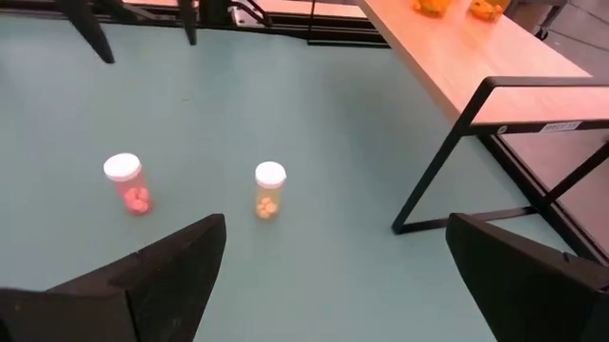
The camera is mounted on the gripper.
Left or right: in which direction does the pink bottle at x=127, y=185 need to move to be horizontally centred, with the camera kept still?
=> right
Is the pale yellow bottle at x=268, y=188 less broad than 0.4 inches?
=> no
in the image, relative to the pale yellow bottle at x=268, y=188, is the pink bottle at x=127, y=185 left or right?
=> left
